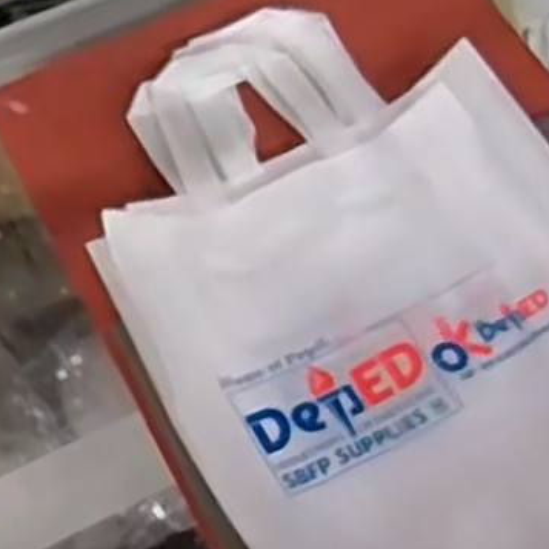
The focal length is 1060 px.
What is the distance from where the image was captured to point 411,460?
66.7 centimetres

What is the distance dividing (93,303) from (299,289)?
0.473 feet

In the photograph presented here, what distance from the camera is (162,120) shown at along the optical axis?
846mm

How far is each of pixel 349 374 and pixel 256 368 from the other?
0.063m

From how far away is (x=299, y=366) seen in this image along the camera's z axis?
0.714 meters

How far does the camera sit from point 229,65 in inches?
34.17

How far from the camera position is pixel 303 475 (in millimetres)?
666

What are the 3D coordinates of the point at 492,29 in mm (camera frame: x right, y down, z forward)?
(176, -196, 856)

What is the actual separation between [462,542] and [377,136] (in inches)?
12.70

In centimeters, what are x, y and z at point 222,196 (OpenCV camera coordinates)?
(-3.7, -5.6, 79.7)

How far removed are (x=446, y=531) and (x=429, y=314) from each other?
0.157 meters

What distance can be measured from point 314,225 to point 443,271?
0.331 ft

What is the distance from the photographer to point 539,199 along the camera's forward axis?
75.4cm

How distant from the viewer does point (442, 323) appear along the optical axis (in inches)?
28.23

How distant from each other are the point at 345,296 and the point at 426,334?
0.227 feet

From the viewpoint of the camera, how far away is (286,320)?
0.736m

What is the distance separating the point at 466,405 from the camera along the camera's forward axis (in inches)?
27.07

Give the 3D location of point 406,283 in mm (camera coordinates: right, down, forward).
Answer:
(94, 7, 752)
